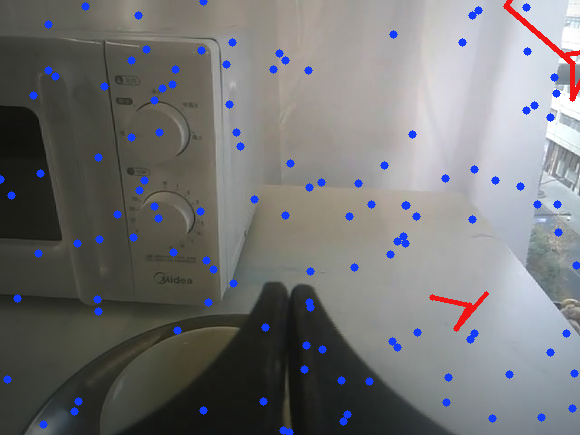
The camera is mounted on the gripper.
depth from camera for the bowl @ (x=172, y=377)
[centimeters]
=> 33.2 cm.
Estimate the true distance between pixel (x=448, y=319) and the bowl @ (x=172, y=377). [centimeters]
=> 28.1 cm.
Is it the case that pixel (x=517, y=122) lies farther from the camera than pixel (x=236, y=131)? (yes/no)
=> Yes.
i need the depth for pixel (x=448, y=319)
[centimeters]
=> 46.2 cm.
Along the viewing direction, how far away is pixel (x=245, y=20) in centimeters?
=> 77.2 cm.
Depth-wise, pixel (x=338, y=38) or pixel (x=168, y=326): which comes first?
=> Pixel (x=168, y=326).
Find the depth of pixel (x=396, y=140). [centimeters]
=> 87.5 cm.
